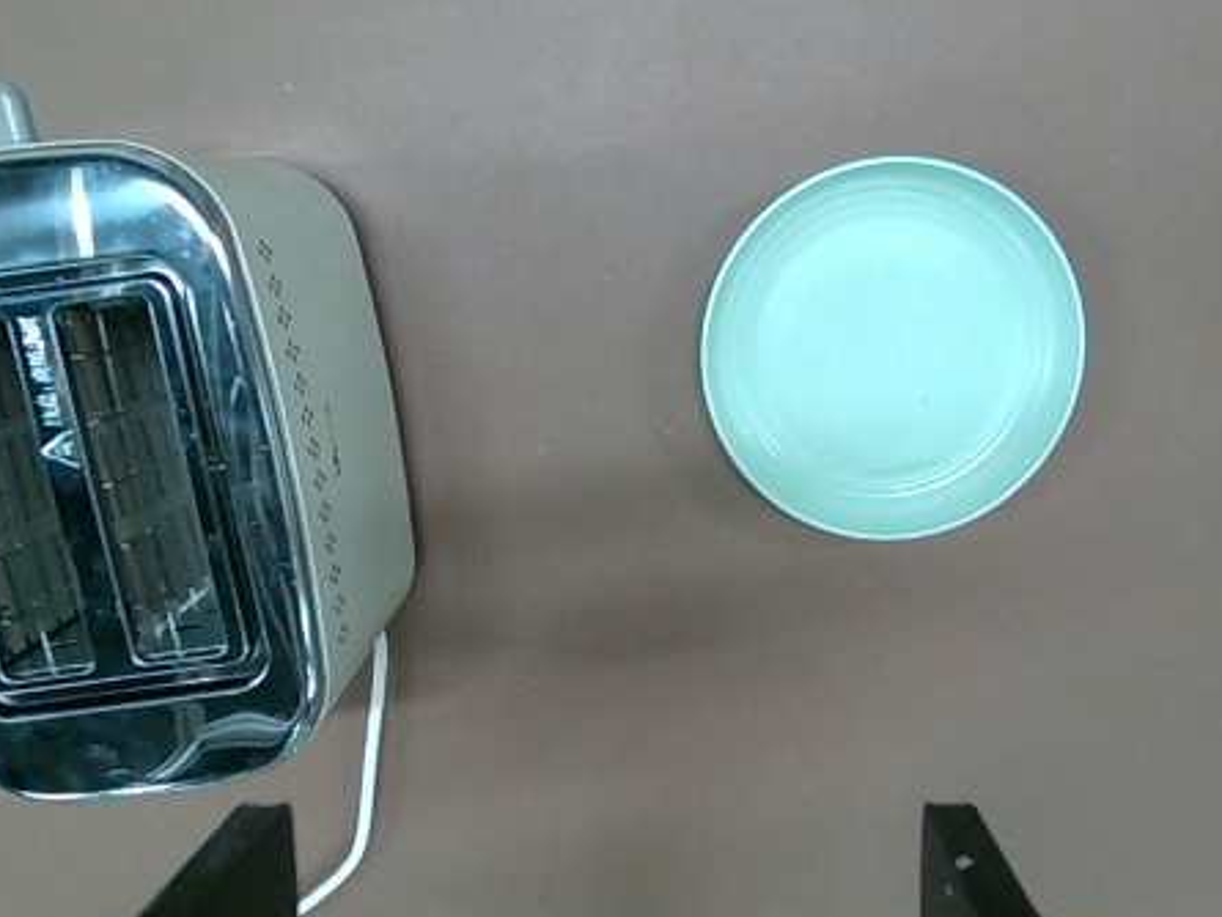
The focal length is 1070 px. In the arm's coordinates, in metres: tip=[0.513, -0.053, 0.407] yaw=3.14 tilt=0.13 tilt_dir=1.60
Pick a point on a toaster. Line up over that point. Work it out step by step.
Toaster: pixel (111, 363)
Spot straight below the gripper: (655, 374)
Offset right in the image ≈ -0.201 m
Offset up in the image ≈ 0.038 m
Image right, in the arm's axes = (cos(yaw), sin(yaw)) = (cos(3.14), sin(3.14)) = (-1.000, 0.002)
Image up, in the arm's axes = (-sin(yaw), cos(yaw)) = (-0.002, -1.000)
Move = offset right × image right + offset up × image up = -0.201 × (-1.000, 0.002) + 0.038 × (-0.002, -1.000) = (0.201, -0.038) m
New position = tip + move = (0.513, -0.053) + (0.201, -0.038) = (0.714, -0.091) m
Length of the move = √(0.201² + (-0.038)²) = 0.205 m
Already lined up (within 0.02 m)? 0.205 ≥ 0.02, so no
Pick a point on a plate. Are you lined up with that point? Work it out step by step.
Plate: pixel (893, 336)
Spot straight below the gripper: (655, 374)
Offset right in the image ≈ 0.127 m
Offset up in the image ≈ 0.018 m
Image right, in the arm's axes = (cos(yaw), sin(yaw)) = (cos(3.14), sin(3.14)) = (-1.000, 0.002)
Image up, in the arm's axes = (-sin(yaw), cos(yaw)) = (-0.002, -1.000)
Move = offset right × image right + offset up × image up = 0.127 × (-1.000, 0.002) + 0.018 × (-0.002, -1.000) = (-0.127, -0.018) m
New position = tip + move = (0.513, -0.053) + (-0.127, -0.018) = (0.386, -0.071) m
Length of the move = √((-0.127)² + (-0.018)²) = 0.128 m
Lined up (within 0.02 m)? 0.128 ≥ 0.02, so no
